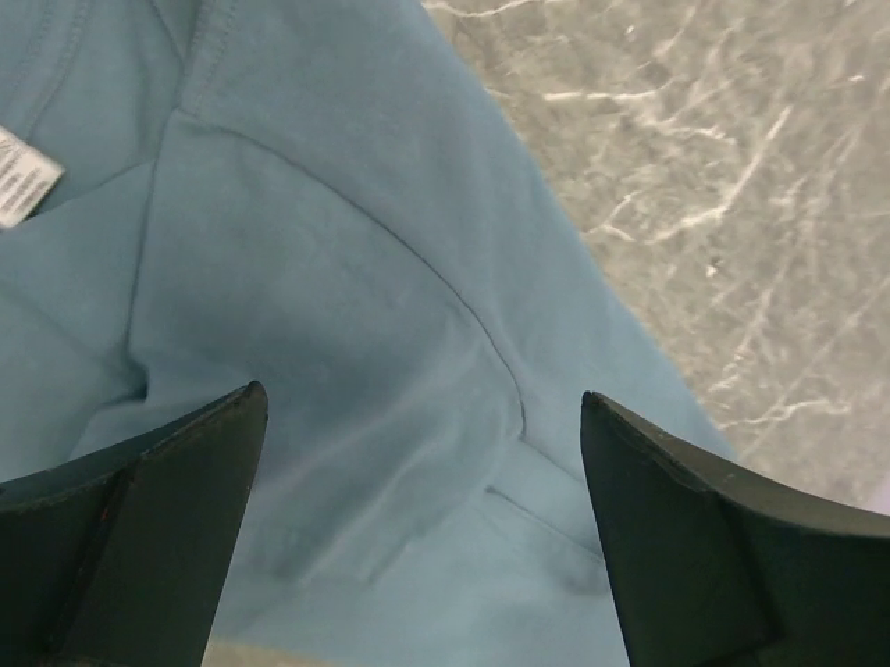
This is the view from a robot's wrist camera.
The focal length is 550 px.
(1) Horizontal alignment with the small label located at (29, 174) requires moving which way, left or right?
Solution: Looks like left.
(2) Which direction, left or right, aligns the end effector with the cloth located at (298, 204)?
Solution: Should be left.
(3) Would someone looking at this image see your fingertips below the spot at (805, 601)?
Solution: No.
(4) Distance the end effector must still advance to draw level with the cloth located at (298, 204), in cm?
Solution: 10.0 cm in the pointing direction.
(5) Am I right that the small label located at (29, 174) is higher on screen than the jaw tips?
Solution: Yes.
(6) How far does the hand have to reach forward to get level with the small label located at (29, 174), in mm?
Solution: About 66 mm along the axis.
